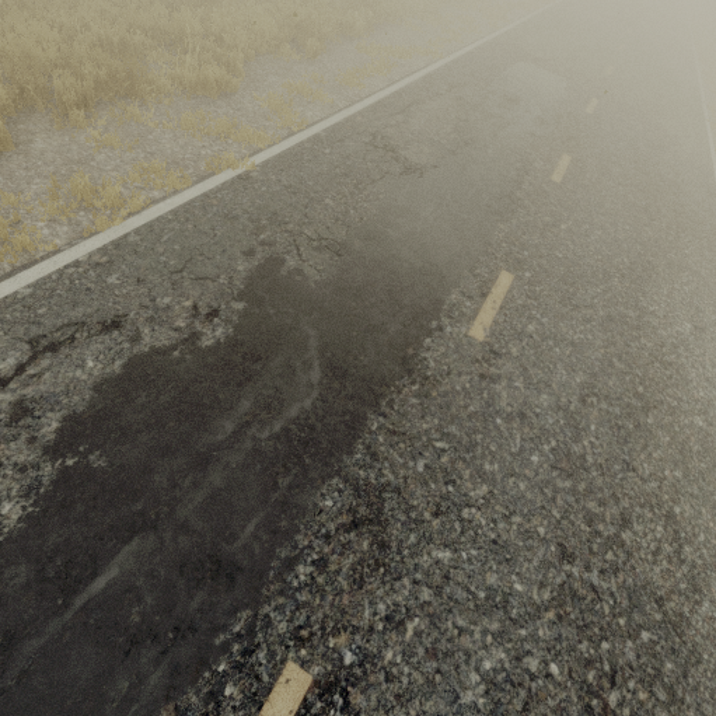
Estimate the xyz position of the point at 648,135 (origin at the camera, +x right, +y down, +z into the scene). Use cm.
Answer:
(743, -567, 1193)

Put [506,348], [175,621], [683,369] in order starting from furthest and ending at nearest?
[683,369]
[506,348]
[175,621]

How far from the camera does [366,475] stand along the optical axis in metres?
3.45

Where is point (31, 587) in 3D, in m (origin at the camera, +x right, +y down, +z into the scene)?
(-1.85, 1.30, 2.44)

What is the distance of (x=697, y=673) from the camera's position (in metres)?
3.24

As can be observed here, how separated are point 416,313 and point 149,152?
406 cm

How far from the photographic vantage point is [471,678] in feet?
9.01

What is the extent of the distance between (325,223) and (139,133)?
9.41 ft

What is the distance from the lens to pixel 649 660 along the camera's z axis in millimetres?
3181

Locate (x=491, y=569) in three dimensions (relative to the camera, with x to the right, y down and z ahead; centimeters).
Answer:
(99, 158, 325)

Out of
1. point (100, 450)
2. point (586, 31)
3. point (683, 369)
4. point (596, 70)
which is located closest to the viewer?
point (100, 450)

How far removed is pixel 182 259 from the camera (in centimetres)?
451

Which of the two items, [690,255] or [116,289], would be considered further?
[690,255]

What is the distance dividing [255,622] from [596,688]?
2.36m

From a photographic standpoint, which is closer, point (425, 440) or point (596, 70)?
point (425, 440)

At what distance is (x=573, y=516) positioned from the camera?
12.4 ft

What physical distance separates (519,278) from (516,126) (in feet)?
17.3

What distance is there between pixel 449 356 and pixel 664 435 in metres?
2.54

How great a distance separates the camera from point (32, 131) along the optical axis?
549 cm

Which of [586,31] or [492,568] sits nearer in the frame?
[492,568]

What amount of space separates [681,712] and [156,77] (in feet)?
30.0

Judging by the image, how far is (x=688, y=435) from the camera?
16.2ft

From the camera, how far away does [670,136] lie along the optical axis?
41.2 feet
